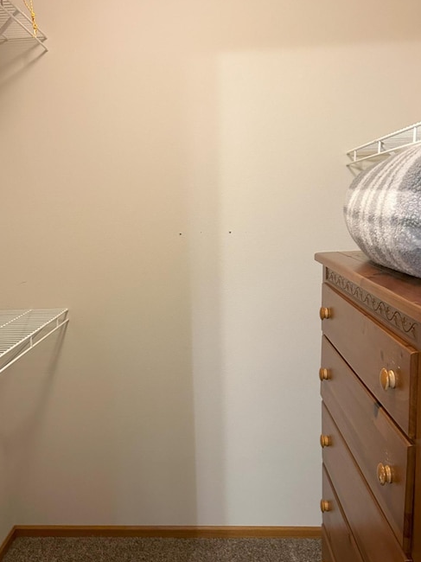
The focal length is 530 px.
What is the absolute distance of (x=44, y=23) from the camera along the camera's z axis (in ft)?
5.74

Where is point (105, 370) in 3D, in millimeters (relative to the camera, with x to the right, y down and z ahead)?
(-383, 325, 1902)

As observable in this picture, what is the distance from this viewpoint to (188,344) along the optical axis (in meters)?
1.89

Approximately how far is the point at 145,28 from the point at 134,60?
0.10 m

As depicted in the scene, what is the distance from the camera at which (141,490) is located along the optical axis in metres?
1.95

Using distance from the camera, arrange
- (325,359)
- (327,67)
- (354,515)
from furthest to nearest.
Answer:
(327,67), (325,359), (354,515)

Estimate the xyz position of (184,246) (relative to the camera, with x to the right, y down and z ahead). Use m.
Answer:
(-0.09, -0.12, 1.84)

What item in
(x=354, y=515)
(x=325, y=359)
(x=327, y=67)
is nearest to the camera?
(x=354, y=515)

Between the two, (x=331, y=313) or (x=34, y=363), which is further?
(x=34, y=363)

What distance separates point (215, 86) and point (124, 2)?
387 millimetres

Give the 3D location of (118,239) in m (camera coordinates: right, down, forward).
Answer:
(-0.32, -0.14, 1.84)

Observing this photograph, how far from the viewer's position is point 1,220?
72.7 inches

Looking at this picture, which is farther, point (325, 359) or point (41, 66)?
point (41, 66)

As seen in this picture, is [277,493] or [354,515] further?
[277,493]

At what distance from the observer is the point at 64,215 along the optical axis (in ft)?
6.02

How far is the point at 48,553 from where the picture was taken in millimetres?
1865

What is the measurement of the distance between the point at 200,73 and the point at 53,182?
61cm

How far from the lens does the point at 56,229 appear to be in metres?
1.84

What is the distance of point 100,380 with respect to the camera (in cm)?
191

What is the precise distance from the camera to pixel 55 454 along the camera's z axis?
194cm

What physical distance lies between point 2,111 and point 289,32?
3.19 ft

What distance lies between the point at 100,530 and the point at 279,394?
0.86 meters

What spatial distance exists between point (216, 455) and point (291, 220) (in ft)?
2.92
